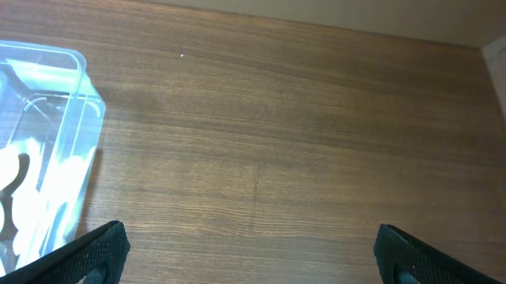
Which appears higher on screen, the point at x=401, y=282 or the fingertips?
the fingertips

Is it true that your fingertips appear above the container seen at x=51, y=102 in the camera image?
no

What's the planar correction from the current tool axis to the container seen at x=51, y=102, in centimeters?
left 28.6 / down 3.0

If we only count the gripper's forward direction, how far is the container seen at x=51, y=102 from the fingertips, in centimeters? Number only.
27.9

